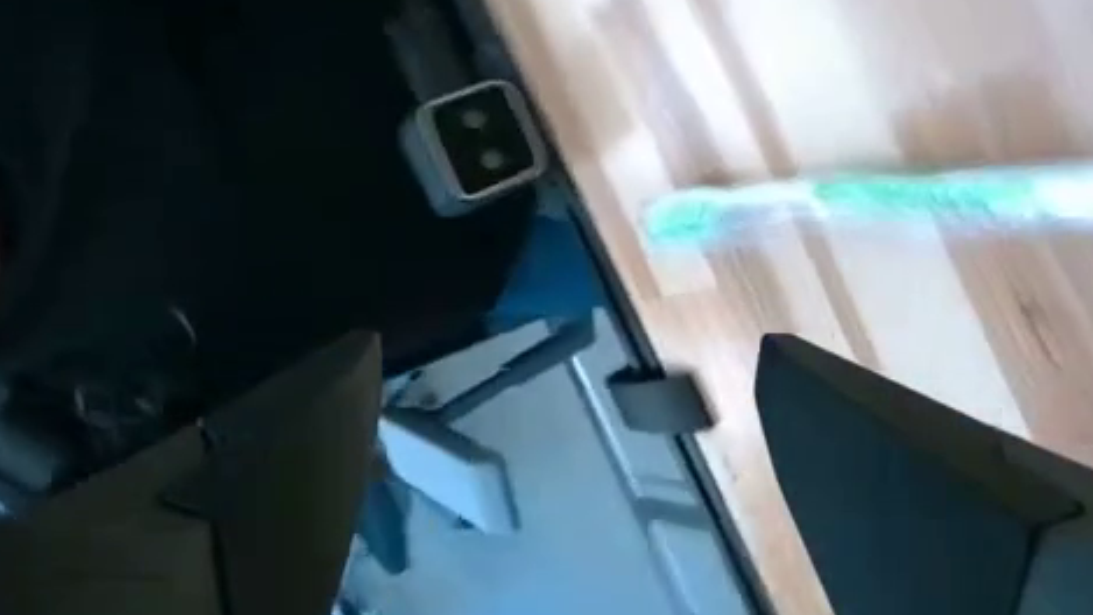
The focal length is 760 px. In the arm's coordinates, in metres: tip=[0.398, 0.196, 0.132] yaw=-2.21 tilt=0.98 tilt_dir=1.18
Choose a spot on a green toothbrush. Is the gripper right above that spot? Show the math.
Green toothbrush: at (965, 199)
Where the gripper would land: (1030, 136)
Offset right in the image ~ -0.008 m
Offset up in the image ~ -0.021 m
Image right, in the arm's axes = (cos(yaw), sin(yaw)) = (cos(-2.21), sin(-2.21)) = (-0.597, -0.803)
Image up, in the arm's axes = (-sin(yaw), cos(yaw)) = (0.803, -0.597)
Move = offset right * image right + offset up * image up = -0.008 * (-0.597, -0.803) + (-0.021) * (0.803, -0.597) = (-0.012, 0.019) m
Target = tip + move = (0.398, 0.196) + (-0.012, 0.019) = (0.386, 0.215) m
Length of the move = sqrt((-0.012)**2 + 0.019**2) = 0.022 m
Lined up (within 0.02 m)? 0.022 >= 0.02, so no
